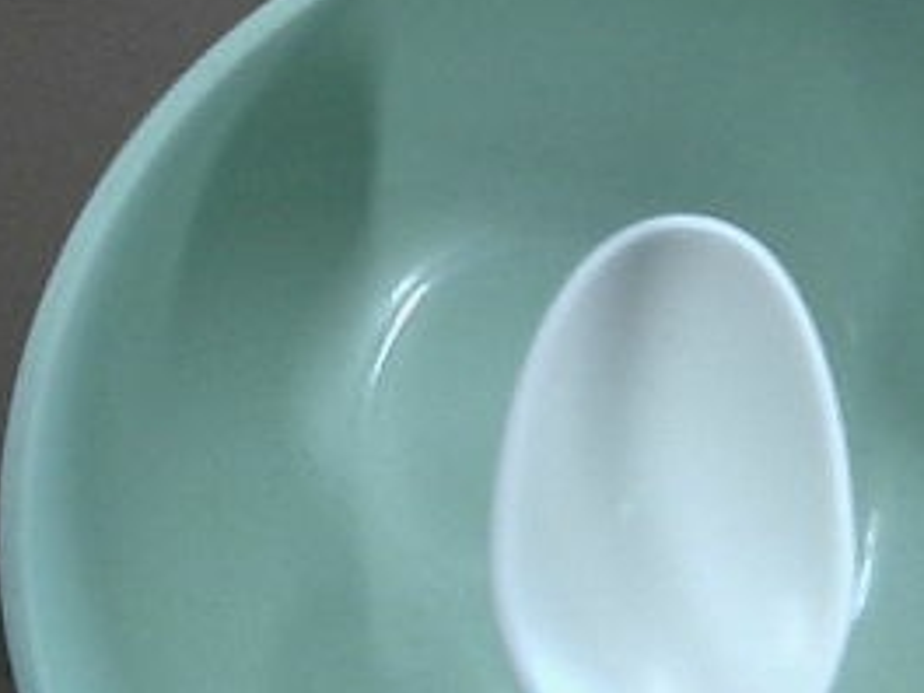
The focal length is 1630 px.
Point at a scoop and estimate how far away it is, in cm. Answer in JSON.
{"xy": [677, 526], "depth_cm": 16.9}
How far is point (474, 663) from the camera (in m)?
0.22
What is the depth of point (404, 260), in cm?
22.0
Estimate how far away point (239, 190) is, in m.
0.19
